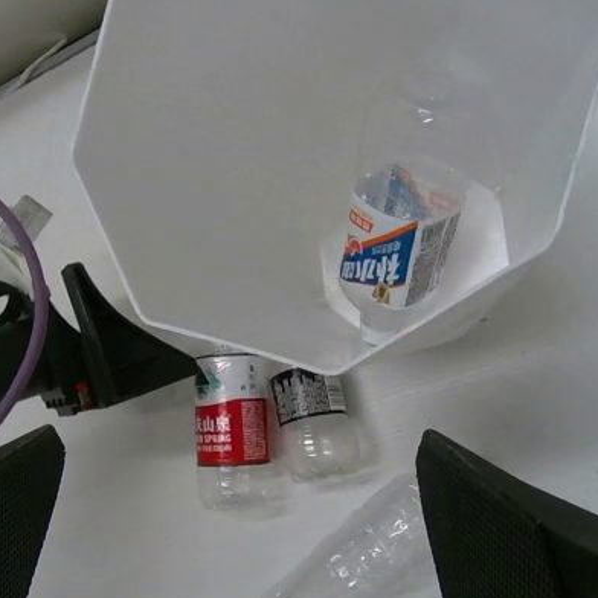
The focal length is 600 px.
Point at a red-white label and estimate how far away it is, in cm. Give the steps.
Pixel: (229, 409)
Endpoints: (196, 412), (266, 409)
Span in pixels = √((266 − 196)² + (412 − 409)²) = 70 px
Real span ≈ 5.8 cm
Distance = focal length × real span / span in pixels = 600 × 5.8 / 70 = 49.7 cm
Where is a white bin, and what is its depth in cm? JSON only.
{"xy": [217, 150], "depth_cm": 33.8}
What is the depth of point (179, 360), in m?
0.45
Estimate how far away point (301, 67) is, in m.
0.34
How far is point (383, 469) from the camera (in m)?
0.49
